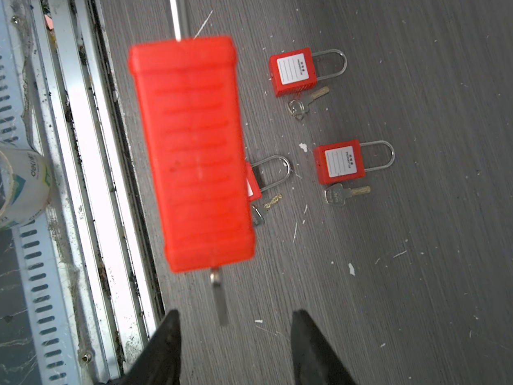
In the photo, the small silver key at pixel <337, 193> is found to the right of the gripper.
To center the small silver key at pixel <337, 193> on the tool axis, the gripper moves 0.113 m right and 0.077 m down.
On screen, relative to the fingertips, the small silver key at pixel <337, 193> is higher.
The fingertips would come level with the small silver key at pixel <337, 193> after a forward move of 0.199 m.
